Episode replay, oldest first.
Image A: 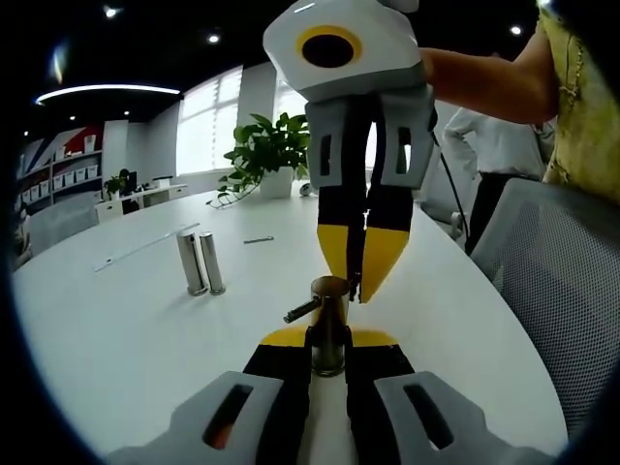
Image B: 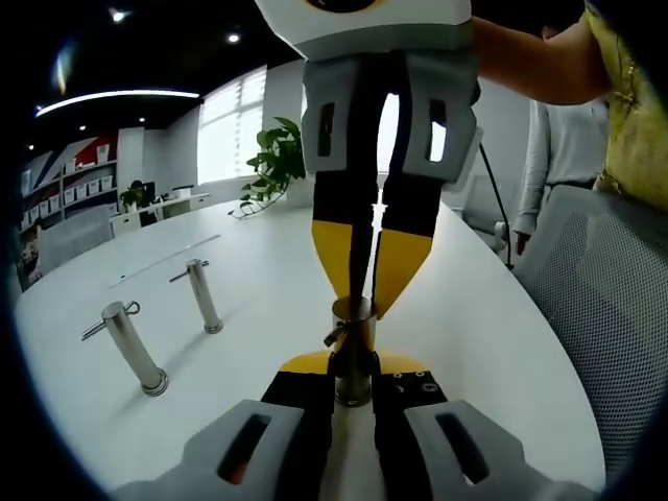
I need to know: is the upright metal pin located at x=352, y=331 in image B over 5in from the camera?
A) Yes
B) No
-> B
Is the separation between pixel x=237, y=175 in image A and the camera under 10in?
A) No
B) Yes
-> A
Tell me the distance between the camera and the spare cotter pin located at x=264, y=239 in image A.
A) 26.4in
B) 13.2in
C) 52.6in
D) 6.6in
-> B
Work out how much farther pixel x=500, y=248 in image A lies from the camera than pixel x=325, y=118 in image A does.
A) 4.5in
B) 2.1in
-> A
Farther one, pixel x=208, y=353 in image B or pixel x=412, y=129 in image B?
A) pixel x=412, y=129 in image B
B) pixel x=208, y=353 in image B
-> B
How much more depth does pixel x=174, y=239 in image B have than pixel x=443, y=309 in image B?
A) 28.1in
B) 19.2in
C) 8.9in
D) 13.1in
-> C
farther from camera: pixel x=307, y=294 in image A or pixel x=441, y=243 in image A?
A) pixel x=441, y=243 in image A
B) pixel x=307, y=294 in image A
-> A
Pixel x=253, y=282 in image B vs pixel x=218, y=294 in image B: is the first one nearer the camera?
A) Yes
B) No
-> B
